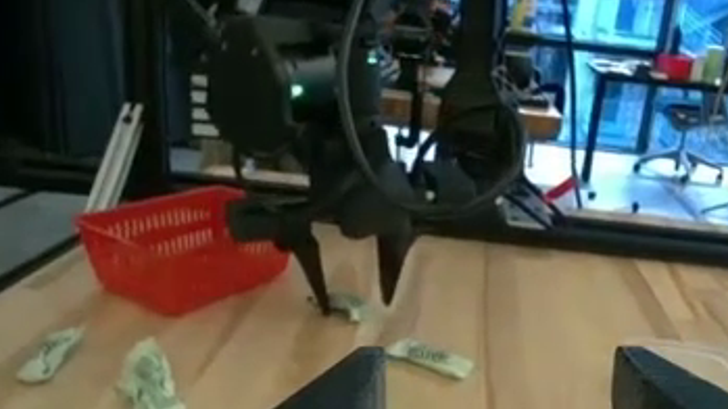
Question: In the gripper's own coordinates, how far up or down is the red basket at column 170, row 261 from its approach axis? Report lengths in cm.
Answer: Down by 10.8 centimetres.

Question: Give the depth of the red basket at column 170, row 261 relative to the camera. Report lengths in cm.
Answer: Around 48.0 centimetres.

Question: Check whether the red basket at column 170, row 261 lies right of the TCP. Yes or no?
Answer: No

